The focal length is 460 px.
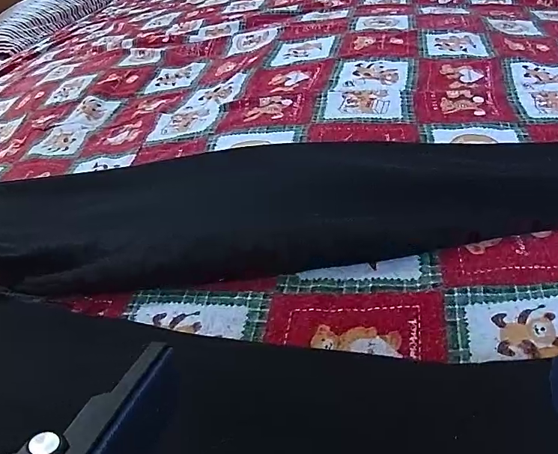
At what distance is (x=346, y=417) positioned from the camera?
7.61 inches

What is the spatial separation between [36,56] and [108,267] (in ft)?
3.17

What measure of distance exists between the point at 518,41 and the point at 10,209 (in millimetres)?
636

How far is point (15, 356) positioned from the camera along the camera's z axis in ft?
0.85

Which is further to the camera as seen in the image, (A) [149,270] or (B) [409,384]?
(A) [149,270]

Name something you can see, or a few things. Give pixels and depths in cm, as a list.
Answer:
- pants (300, 208): 31.1 cm
- bed (434, 49): 51.7 cm

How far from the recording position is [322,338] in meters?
0.24

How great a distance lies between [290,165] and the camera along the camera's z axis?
0.36 m

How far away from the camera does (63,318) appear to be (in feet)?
0.88

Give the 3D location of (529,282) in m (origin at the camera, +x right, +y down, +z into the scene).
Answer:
(0.140, 0.033, 0.231)

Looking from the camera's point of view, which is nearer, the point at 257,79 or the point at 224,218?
the point at 224,218

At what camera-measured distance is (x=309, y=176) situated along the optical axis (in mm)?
338

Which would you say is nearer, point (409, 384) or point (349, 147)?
point (409, 384)

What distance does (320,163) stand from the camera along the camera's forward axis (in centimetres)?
34.9

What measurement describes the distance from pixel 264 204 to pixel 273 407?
15.3 centimetres

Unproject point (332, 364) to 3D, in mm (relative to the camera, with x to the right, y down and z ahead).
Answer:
(25, 68, 219)

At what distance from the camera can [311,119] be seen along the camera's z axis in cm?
43.2

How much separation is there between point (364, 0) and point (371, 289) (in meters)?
0.70
